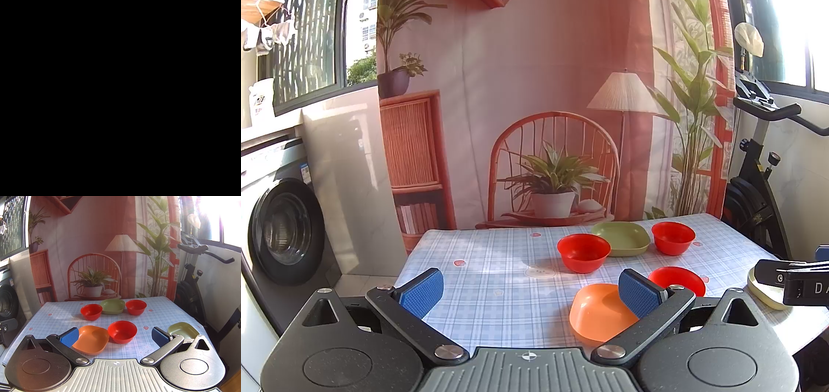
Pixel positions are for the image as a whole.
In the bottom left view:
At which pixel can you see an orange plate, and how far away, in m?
(91, 339), 0.445 m

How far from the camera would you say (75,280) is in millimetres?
797

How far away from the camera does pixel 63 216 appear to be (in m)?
0.562

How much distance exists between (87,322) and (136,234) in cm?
64.9

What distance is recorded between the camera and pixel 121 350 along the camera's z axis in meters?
0.398

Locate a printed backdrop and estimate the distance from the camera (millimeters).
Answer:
(96, 248), 703 millimeters

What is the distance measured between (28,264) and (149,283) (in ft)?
4.451

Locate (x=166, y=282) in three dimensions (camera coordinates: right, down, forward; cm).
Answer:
(42.4, -15.5, 85.2)

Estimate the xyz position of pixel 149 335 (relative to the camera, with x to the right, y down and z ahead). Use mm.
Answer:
(149, 149, 456)

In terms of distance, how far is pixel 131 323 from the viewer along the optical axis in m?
0.462

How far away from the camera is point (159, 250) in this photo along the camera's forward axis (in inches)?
29.09

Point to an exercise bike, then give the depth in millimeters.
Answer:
[194,280], 752 millimeters

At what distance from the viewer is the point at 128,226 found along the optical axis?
0.641 m

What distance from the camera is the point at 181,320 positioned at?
52.5 cm

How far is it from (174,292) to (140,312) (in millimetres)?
521

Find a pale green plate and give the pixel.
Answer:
(182,330)

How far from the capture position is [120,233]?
0.663 metres

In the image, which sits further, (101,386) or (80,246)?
(80,246)

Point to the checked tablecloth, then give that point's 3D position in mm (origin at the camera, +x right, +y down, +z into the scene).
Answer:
(63, 316), at (-299, 89, 596)

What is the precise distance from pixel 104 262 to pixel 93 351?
1.925 ft

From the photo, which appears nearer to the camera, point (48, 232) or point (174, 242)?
point (48, 232)

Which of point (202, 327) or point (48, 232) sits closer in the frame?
point (202, 327)
